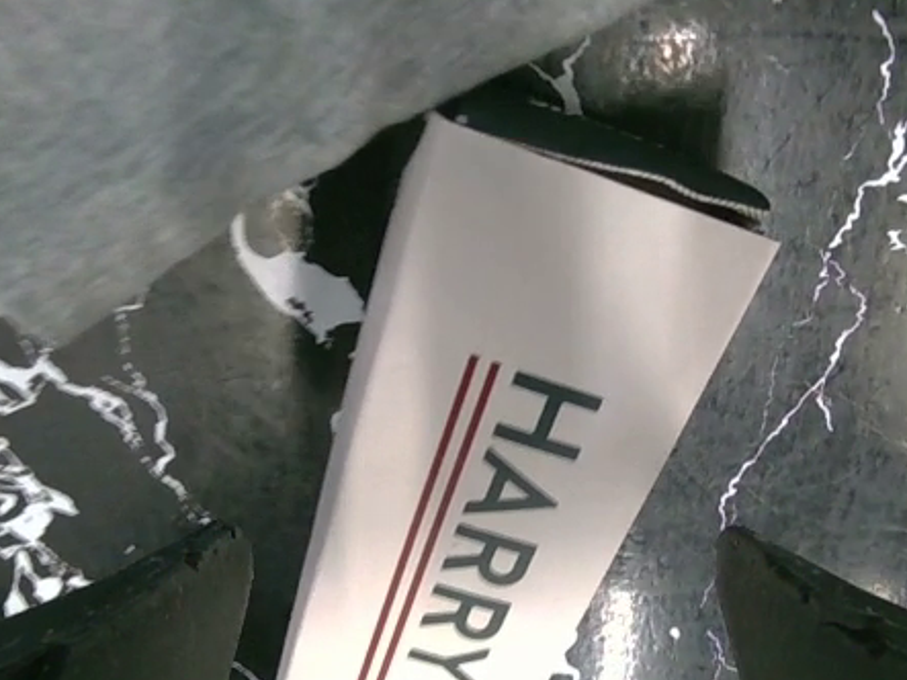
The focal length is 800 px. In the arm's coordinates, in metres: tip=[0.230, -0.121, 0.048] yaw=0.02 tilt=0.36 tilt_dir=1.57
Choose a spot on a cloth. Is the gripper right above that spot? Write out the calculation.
Cloth: at (87, 105)
Spot straight below the gripper: (488, 529)
Error right in the picture ≈ -0.062 m
Error up in the picture ≈ 0.075 m
Picture right, in the arm's axes = (cos(yaw), sin(yaw)) = (cos(0.02), sin(0.02)) = (1.000, 0.020)
Picture up, in the arm's axes = (-sin(yaw), cos(yaw)) = (-0.020, 1.000)
Move = error right * picture right + error up * picture up = -0.062 * (1.000, 0.020) + 0.075 * (-0.020, 1.000) = (-0.064, 0.074) m
Target = tip + move = (0.230, -0.121) + (-0.064, 0.074) = (0.166, -0.047) m
Length of the move = sqrt((-0.064)^2 + 0.074^2) = 0.098 m
Lined up (within 0.02 m)? 0.098 >= 0.02, so no
